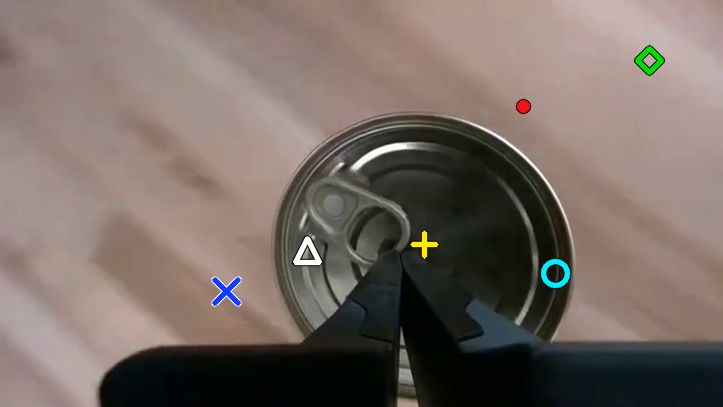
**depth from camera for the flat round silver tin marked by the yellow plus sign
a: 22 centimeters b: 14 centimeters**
b: 14 centimeters

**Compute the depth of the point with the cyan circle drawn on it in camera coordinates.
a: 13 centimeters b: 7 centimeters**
a: 13 centimeters

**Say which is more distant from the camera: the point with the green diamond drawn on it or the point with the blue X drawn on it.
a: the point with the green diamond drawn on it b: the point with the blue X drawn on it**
b: the point with the blue X drawn on it

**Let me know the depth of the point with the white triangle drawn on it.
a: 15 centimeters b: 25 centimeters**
a: 15 centimeters

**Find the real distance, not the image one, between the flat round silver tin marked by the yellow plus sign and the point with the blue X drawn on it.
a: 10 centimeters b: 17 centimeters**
a: 10 centimeters

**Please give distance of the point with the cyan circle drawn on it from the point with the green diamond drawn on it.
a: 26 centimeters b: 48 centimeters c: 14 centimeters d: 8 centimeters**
d: 8 centimeters

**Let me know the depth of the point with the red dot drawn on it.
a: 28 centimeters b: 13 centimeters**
b: 13 centimeters

